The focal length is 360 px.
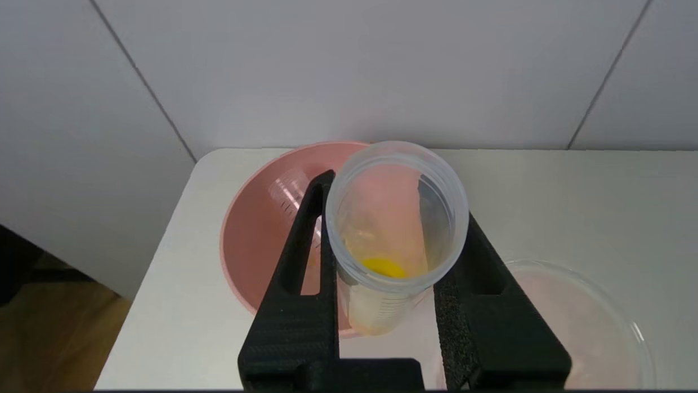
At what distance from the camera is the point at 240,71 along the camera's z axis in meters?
0.314

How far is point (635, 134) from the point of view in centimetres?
33.5

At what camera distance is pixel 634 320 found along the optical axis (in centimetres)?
26.1

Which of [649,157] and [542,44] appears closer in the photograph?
[542,44]

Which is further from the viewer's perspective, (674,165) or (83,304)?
(83,304)

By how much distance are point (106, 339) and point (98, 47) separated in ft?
3.578

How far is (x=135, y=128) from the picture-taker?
379mm

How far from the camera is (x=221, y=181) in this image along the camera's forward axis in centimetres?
37.5

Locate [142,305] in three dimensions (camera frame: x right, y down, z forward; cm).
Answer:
(-17.7, 9.3, 30.8)

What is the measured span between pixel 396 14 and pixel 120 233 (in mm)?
561

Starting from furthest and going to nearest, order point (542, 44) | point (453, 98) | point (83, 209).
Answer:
1. point (83, 209)
2. point (453, 98)
3. point (542, 44)

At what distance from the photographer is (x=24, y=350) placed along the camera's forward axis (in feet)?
3.587

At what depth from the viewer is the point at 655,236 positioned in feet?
0.965

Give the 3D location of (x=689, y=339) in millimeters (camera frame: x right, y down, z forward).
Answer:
(236, 99, 250)

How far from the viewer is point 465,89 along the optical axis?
12.26 inches

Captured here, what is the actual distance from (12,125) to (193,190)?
212mm

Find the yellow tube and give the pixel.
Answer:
[394, 242]

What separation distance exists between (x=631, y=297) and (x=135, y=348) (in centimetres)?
38.6
